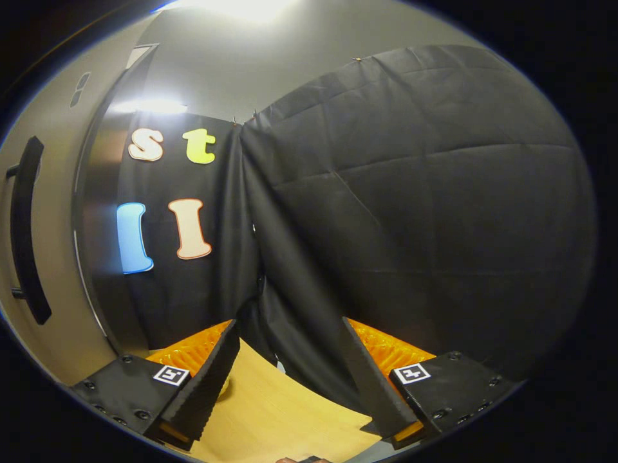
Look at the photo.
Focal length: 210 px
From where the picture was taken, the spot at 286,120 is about 88.1 cm away.
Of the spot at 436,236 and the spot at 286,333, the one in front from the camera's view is the spot at 436,236.
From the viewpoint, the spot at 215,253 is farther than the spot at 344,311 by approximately 15.9 cm.
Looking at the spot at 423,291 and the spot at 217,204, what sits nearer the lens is the spot at 423,291.
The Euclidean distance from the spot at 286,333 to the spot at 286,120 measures 117.2 cm.
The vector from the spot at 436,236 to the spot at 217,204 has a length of 97.2 cm.
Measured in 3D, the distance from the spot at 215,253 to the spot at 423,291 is 88.4 cm.
